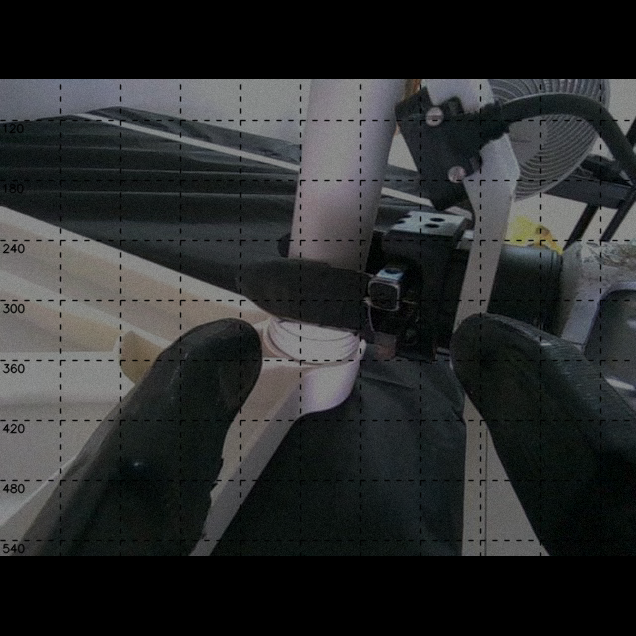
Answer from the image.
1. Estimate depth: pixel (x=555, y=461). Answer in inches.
2.5
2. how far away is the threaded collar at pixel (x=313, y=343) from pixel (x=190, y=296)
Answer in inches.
4.6
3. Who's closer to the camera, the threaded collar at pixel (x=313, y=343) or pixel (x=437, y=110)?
pixel (x=437, y=110)
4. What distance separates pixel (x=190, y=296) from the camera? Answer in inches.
11.1
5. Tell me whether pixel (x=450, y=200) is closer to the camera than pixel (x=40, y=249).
yes
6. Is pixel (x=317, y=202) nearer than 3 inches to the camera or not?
no
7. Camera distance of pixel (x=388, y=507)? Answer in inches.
7.9
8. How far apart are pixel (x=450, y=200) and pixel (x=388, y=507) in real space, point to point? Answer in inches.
5.9
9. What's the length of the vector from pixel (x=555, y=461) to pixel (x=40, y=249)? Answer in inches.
15.3
